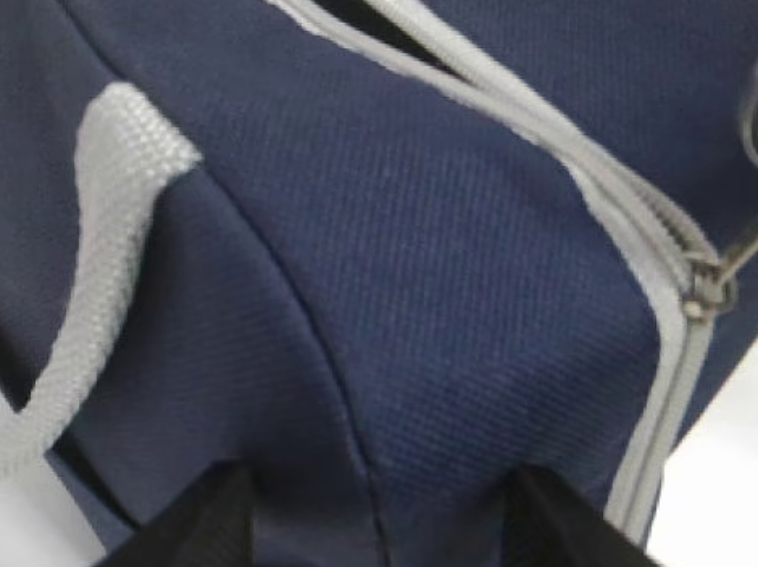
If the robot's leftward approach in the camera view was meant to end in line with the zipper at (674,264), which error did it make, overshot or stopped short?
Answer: overshot
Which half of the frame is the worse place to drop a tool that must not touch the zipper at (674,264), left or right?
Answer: right
